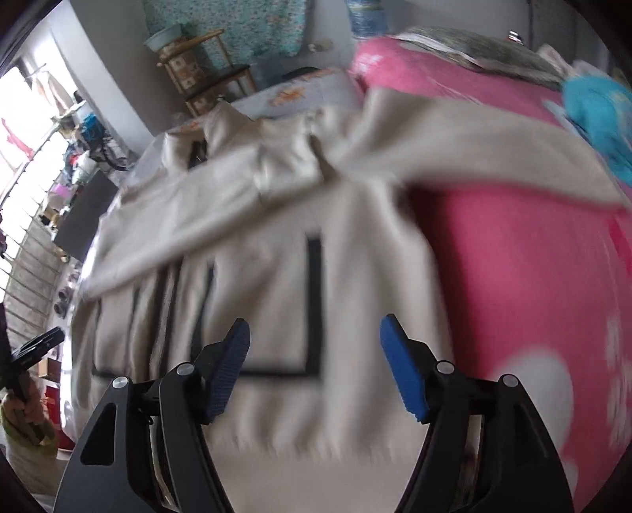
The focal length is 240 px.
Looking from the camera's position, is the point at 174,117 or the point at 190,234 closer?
the point at 190,234

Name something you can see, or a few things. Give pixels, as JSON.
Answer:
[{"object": "pink blanket", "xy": [533, 256]}, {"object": "blue cloth", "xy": [599, 114]}]

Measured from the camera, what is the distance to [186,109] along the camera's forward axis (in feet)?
4.864

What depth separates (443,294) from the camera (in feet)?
0.542

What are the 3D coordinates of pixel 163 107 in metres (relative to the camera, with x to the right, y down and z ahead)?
(-1.117, -1.142, 1.295)

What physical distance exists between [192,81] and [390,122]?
5.877ft

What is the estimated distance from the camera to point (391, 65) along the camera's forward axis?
0.330 metres

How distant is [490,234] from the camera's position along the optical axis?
0.489ft

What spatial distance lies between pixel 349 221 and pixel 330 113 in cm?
21.4

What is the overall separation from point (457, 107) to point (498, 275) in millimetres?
232

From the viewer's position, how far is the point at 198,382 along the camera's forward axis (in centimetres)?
6.9

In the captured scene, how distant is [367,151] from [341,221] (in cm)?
9.0

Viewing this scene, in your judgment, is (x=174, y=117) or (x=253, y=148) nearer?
(x=253, y=148)

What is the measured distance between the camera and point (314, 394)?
5.88 inches

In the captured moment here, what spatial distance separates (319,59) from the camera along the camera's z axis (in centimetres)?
133.1

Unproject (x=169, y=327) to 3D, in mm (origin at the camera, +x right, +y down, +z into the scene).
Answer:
(-146, 68, 211)

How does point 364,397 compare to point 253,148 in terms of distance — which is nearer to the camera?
point 364,397

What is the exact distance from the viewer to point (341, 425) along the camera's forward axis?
0.130 meters
